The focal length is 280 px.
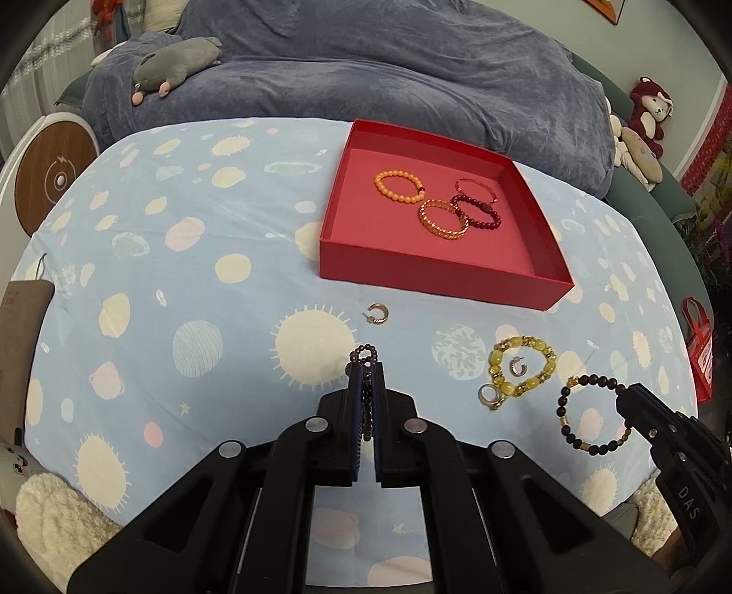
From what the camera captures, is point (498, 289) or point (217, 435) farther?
point (498, 289)

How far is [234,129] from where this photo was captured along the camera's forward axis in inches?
14.84

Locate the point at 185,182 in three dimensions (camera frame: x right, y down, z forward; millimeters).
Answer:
(-235, -148, 288)

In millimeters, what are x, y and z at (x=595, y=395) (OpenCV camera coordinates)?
(244, 105, 213)

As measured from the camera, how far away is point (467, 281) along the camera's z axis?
228mm

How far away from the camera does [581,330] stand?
256 mm

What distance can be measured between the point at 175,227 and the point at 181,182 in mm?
93

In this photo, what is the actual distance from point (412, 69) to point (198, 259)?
3.811 feet

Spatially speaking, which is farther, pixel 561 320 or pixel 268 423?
pixel 561 320

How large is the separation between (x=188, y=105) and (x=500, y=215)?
978 millimetres

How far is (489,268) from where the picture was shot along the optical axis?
8.27 inches

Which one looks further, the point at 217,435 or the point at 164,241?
the point at 164,241

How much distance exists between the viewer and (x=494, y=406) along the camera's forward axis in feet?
0.654

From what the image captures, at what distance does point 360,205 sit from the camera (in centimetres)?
29.7

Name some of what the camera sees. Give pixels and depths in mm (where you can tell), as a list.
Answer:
- orange bracelet (396, 186)
- purple bead strand (364, 355)
- thin red bangle (476, 187)
- fluffy rug (55, 521)
- grey plush (174, 63)
- red box (438, 271): 220 mm

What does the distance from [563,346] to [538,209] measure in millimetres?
165

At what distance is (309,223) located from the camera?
274 millimetres

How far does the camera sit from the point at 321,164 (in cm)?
33.7
